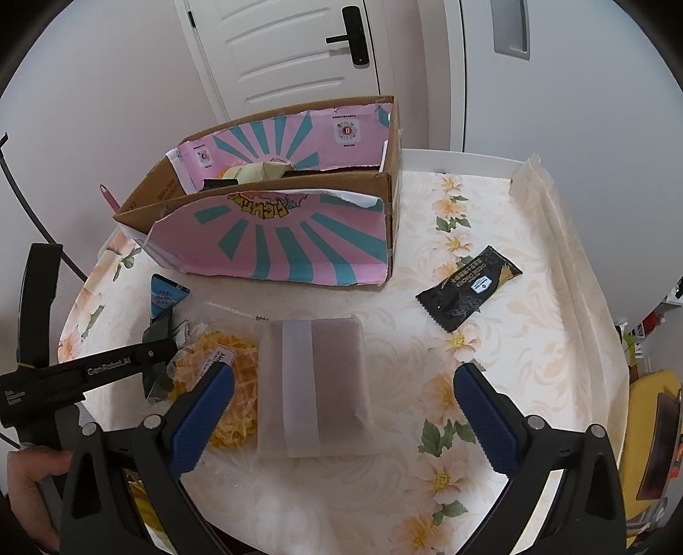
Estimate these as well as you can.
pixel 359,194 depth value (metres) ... 0.141
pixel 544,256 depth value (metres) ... 0.192
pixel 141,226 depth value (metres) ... 0.209
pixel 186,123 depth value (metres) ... 0.843
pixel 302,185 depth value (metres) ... 0.147
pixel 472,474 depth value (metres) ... 0.118
